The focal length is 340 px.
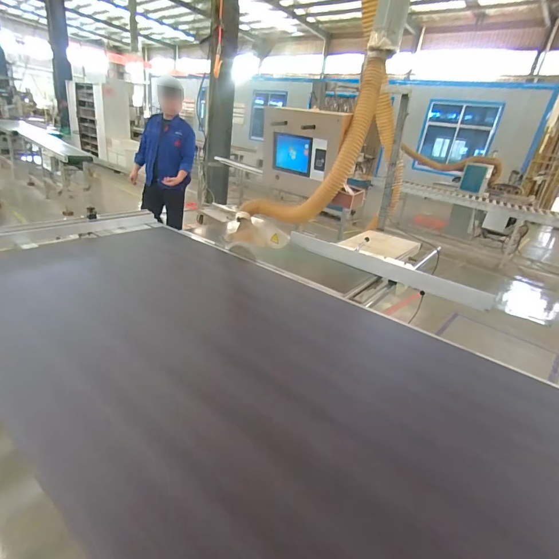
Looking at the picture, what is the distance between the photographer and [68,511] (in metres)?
0.629

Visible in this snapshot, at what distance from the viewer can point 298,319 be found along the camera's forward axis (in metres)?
1.360

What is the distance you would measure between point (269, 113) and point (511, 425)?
1.533m

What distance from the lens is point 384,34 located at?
4.541 ft

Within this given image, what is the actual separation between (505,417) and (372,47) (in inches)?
58.69

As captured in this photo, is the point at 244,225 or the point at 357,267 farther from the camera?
the point at 357,267

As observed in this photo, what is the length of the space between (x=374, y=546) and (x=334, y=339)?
66.8cm

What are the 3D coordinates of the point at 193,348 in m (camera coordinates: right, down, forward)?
(-0.278, 0.223, 1.096)

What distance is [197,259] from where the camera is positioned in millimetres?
1921

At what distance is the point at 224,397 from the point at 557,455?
911mm

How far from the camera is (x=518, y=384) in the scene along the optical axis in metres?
1.076

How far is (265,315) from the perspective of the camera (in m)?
1.372

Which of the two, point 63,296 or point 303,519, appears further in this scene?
point 63,296

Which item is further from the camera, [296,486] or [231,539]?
[296,486]

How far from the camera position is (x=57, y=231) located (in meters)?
1.915

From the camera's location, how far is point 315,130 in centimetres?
154.3

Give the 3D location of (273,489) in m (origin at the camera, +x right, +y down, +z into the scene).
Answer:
(-0.013, 0.455, 0.737)

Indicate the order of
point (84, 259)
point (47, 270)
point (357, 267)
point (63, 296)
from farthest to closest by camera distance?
point (357, 267) → point (84, 259) → point (47, 270) → point (63, 296)

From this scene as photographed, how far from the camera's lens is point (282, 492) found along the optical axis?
0.732 meters

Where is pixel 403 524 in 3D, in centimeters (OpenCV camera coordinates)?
(25.3, 50.0, 69.2)

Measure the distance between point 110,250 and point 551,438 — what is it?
2022mm

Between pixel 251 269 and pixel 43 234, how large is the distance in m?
1.152

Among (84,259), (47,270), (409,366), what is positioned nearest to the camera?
(409,366)
